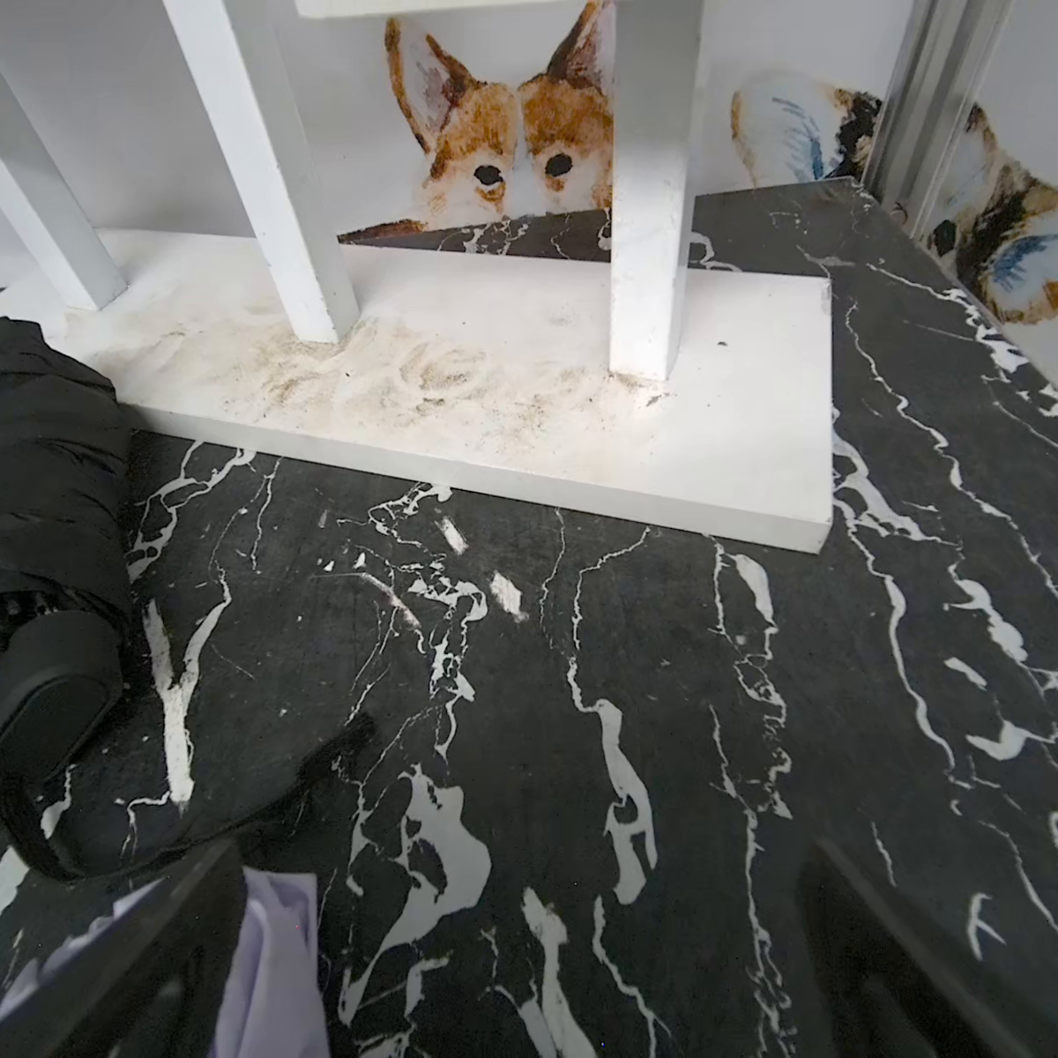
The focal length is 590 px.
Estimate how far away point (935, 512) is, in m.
0.221
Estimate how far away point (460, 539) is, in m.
0.233
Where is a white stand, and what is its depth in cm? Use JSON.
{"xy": [227, 38], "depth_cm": 21.1}
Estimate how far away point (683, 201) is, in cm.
20.8
